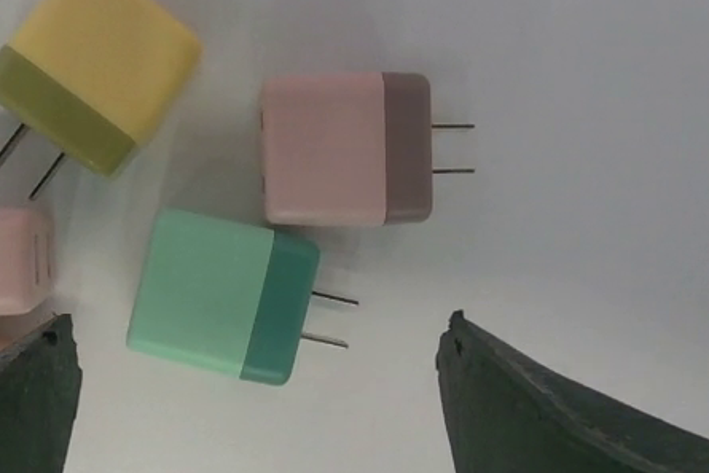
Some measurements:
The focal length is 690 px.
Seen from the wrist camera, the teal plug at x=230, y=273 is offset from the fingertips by 0.008 m to the left.
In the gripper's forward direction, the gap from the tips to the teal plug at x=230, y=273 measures 0.029 m.
